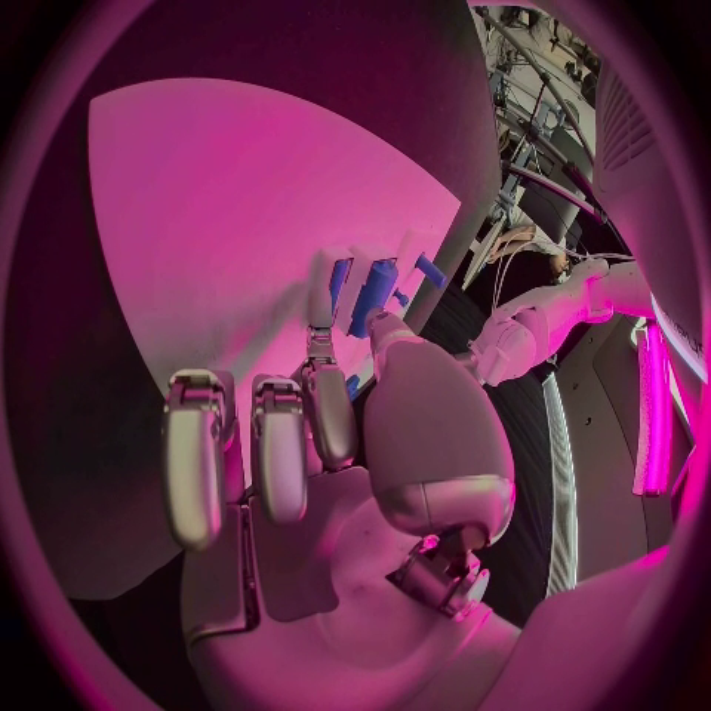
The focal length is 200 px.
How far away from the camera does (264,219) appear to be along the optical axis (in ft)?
0.274

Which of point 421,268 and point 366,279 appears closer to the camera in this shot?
point 366,279

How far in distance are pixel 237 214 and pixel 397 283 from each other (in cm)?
20.1

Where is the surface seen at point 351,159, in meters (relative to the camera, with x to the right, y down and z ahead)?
(0.001, -0.092, 0.096)

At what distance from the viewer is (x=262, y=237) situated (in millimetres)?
88

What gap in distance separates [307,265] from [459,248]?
0.495 metres

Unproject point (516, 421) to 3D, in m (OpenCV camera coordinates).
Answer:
(1.447, 0.465, 1.340)

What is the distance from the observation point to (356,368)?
35.1 centimetres

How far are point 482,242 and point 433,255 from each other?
4.698 feet

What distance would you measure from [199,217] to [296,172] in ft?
0.160

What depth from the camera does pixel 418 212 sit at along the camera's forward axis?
0.612ft

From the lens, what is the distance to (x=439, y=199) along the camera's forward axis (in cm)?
20.3

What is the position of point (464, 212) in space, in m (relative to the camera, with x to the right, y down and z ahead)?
(0.223, -0.223, 0.313)

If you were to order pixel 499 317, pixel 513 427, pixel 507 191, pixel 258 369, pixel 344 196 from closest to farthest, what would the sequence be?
pixel 344 196 < pixel 258 369 < pixel 499 317 < pixel 507 191 < pixel 513 427

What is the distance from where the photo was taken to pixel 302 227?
0.103 m

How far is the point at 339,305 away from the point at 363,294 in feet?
0.070

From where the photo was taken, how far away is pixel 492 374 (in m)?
0.295

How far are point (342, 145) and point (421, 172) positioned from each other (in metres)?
0.103

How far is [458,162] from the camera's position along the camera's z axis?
18.5cm

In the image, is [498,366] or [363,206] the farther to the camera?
[498,366]

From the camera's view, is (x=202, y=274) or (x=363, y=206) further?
(x=363, y=206)

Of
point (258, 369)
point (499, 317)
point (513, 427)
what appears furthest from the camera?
point (513, 427)

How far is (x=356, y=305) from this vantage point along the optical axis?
0.545 ft
